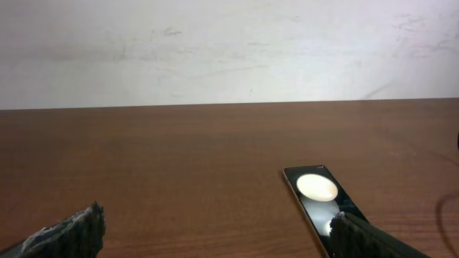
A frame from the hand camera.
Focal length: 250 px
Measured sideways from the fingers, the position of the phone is 135mm right.
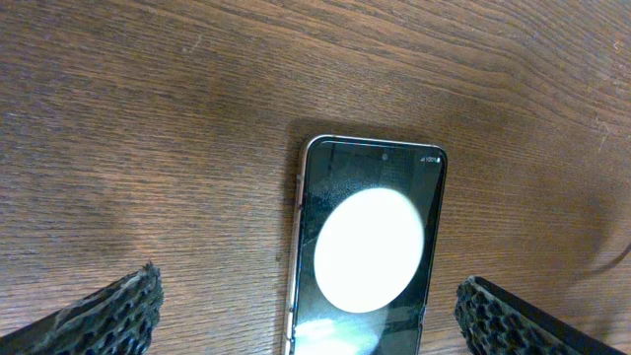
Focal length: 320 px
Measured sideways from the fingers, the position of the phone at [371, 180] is 23mm right.
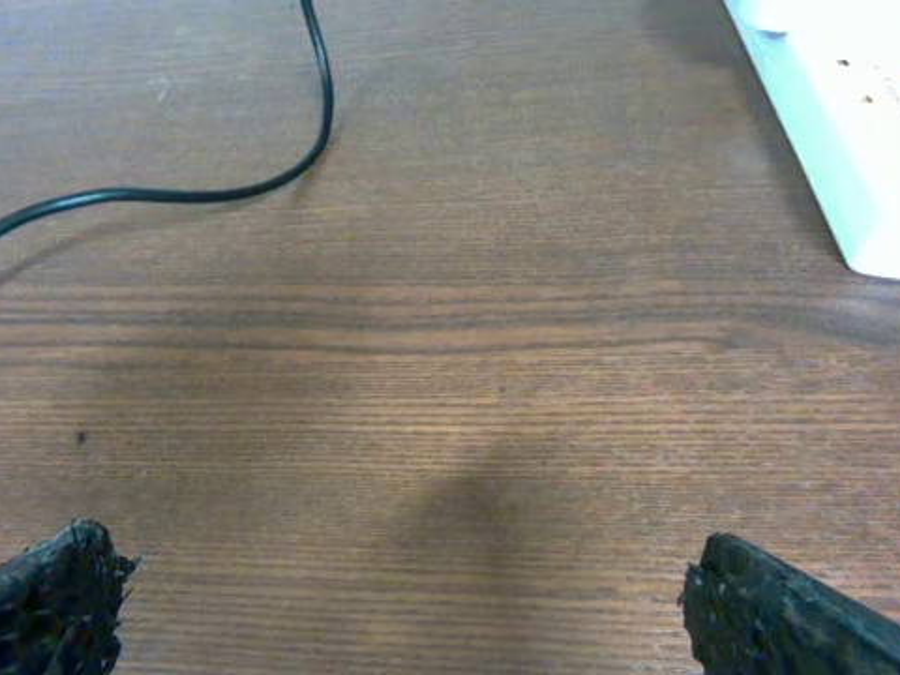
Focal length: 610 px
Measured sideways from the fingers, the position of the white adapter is 160mm right.
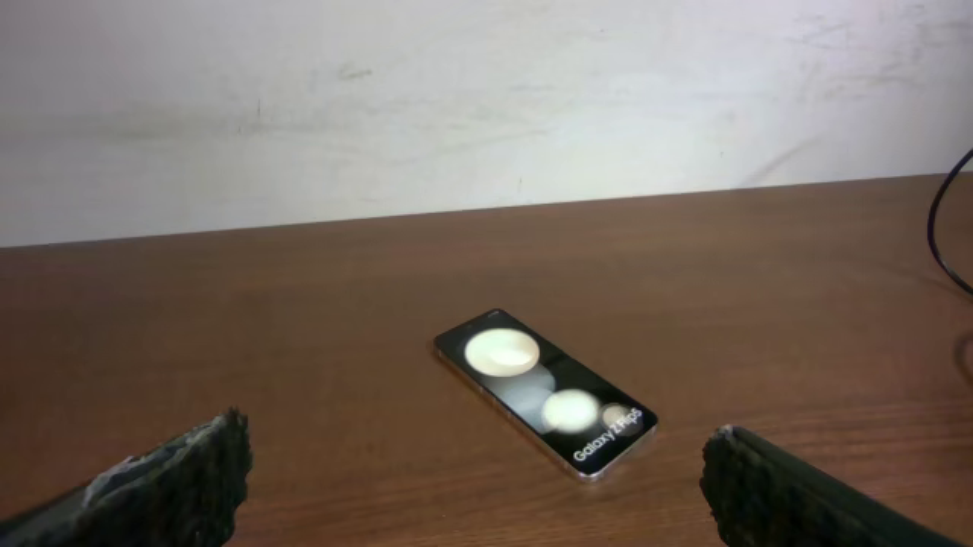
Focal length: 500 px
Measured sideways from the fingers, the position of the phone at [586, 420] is 64mm right.
